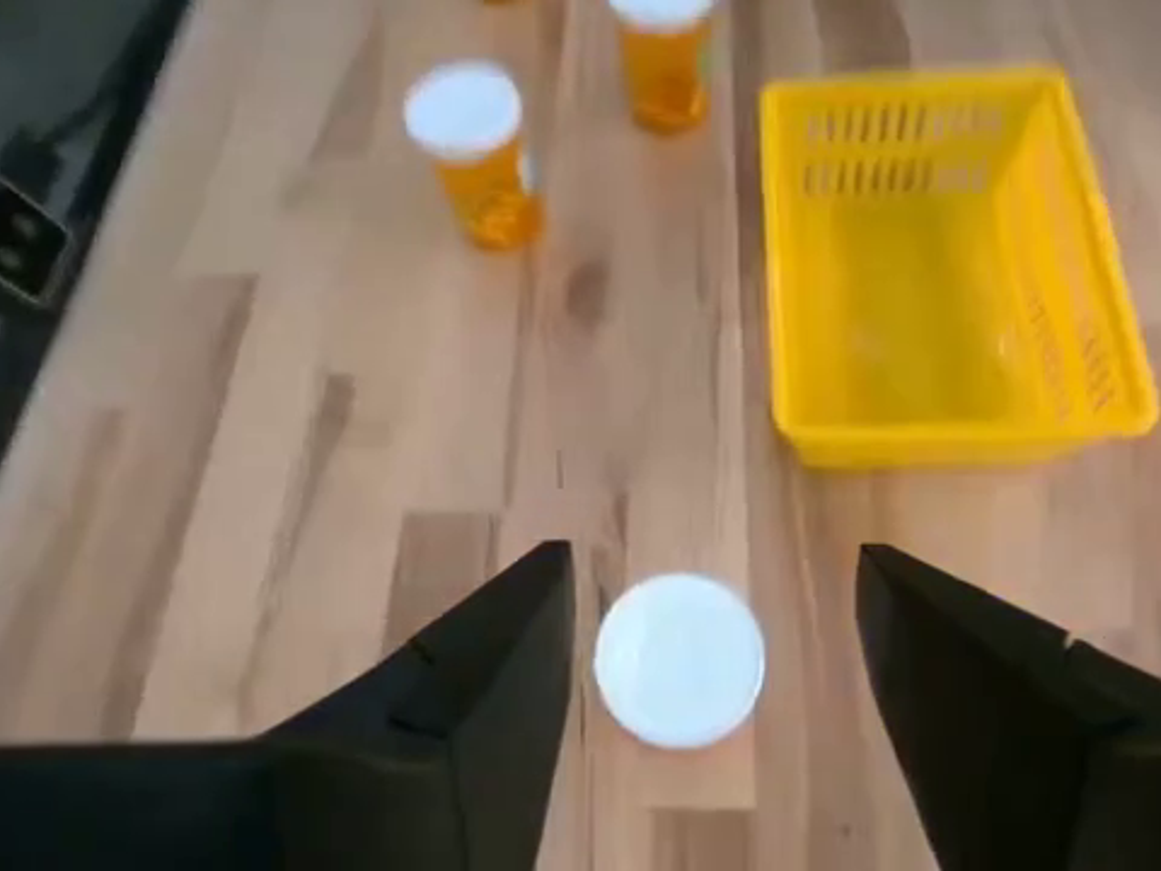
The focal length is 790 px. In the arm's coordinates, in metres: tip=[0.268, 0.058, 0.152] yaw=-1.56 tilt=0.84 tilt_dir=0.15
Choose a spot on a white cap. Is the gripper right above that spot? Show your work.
White cap: at (678, 639)
Where the gripper would land: (755, 690)
Offset right in the picture ≈ -0.019 m
Offset up in the picture ≈ 0.013 m
Picture right, in the arm's axes = (cos(yaw), sin(yaw)) = (cos(-1.56), sin(-1.56)) = (0.011, -1.000)
Picture up, in the arm's axes = (-sin(yaw), cos(yaw)) = (1.000, 0.011)
Move = offset right * picture right + offset up * picture up = -0.019 * (0.011, -1.000) + 0.013 * (1.000, 0.011) = (0.013, 0.019) m
New position = tip + move = (0.268, 0.058) + (0.013, 0.019) = (0.281, 0.077) m
Length of the move = sqrt(0.013^2 + 0.019^2) = 0.023 m
Lined up (within 0.02 m)? 0.023 >= 0.02, so no
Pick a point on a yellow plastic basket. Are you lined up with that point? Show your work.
Yellow plastic basket: at (959, 347)
Where the gripper would land: (755, 690)
Offset right in the picture ≈ 0.084 m
Offset up in the picture ≈ 0.138 m
Picture right, in the arm's axes = (cos(yaw), sin(yaw)) = (cos(-1.56), sin(-1.56)) = (0.011, -1.000)
Picture up, in the arm's axes = (-sin(yaw), cos(yaw)) = (1.000, 0.011)
Move = offset right * picture right + offset up * picture up = 0.084 * (0.011, -1.000) + 0.138 * (1.000, 0.011) = (0.139, -0.082) m
New position = tip + move = (0.268, 0.058) + (0.139, -0.082) = (0.407, -0.024) m
Length of the move = sqrt(0.139^2 + (-0.082)^2) = 0.161 m
Lined up (within 0.02 m)? 0.161 >= 0.02, so no
